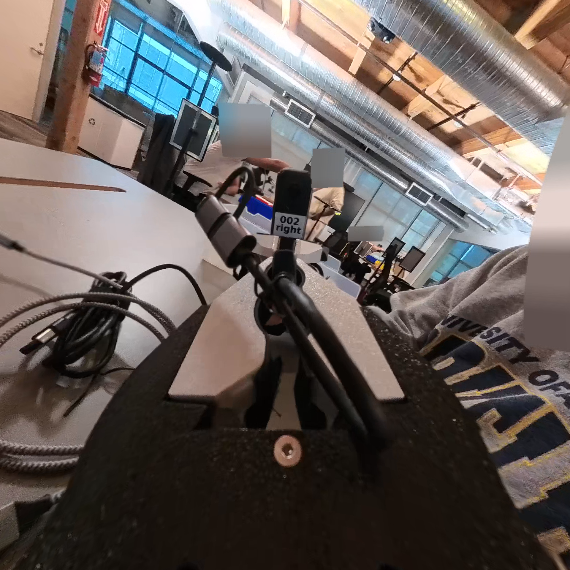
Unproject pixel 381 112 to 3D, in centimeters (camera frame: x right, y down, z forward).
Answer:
(163.5, -293.0, 405.9)

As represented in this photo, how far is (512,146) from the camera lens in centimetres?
350.5

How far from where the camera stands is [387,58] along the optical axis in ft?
11.806

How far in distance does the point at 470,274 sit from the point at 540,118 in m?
3.240

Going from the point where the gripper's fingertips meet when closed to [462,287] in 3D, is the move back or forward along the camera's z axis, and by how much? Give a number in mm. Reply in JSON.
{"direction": "forward", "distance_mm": 200}

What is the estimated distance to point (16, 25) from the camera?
9.472ft

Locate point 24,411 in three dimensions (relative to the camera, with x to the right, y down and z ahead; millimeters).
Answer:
(-137, 66, 126)

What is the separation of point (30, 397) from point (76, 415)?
2.5cm

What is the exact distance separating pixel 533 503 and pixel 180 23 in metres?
6.324

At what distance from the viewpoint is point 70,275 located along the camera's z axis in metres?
0.228

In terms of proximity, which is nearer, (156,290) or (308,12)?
(156,290)

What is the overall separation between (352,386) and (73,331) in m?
0.188

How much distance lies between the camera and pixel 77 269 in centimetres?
23.3

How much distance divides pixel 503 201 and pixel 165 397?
6129 millimetres

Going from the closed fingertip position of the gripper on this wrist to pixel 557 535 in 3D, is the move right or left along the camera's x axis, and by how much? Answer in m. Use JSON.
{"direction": "right", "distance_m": 0.185}

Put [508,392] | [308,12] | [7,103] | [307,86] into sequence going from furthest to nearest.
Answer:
[307,86] > [308,12] > [7,103] > [508,392]

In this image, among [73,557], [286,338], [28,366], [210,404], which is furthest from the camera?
[286,338]

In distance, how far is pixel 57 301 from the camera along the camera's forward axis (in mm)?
193

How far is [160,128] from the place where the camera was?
1798mm

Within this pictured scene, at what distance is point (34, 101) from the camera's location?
3.460 m

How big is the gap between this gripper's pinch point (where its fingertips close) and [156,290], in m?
0.197

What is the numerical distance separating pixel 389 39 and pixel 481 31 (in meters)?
0.892

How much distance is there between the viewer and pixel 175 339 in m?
0.080

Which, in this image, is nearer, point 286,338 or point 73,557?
point 73,557

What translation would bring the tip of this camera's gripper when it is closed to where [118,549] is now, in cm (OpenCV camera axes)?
(-2.7, 5.7, -11.4)

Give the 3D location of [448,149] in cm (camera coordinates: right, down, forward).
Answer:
(283.9, -235.9, 416.2)

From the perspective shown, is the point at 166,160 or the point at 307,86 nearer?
the point at 166,160
